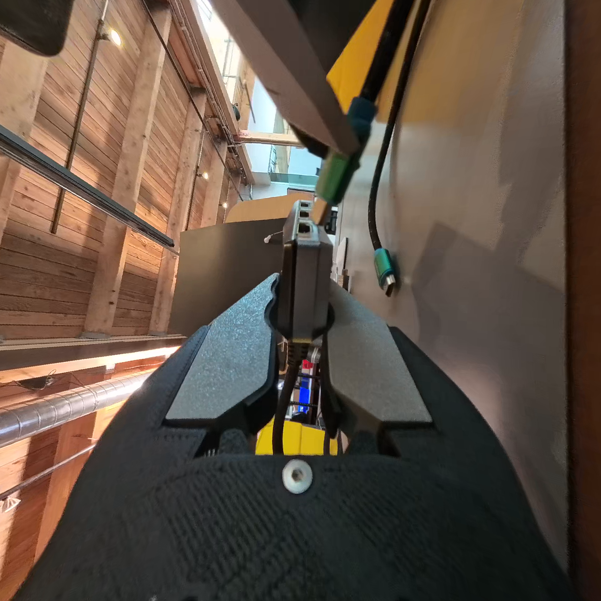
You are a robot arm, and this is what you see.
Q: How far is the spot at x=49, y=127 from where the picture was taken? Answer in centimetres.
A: Approx. 239.2 cm.
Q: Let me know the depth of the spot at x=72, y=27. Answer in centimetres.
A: Approx. 250.6 cm.
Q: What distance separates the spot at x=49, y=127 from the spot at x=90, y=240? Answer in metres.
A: Approx. 1.099 m.
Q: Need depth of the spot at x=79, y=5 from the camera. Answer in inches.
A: Approx. 100.6 in.
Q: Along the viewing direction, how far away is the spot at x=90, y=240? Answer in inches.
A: Approx. 116.5 in.
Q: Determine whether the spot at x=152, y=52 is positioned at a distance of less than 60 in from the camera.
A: No.
